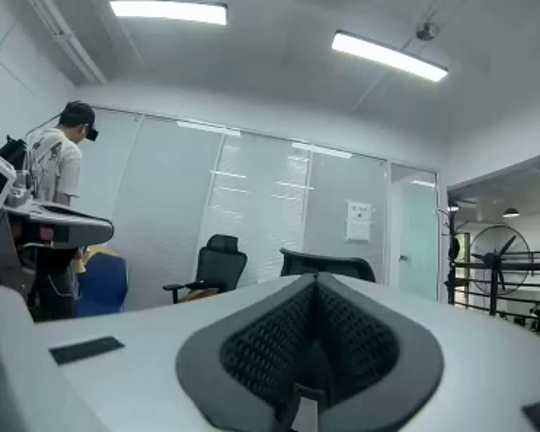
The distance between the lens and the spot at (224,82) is 8.4 ft.
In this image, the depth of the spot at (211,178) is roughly 8.1 ft.
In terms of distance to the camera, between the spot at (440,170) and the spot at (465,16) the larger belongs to the spot at (440,170).
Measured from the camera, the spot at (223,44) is 8.2 ft away.
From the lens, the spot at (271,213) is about 8.1 ft away.
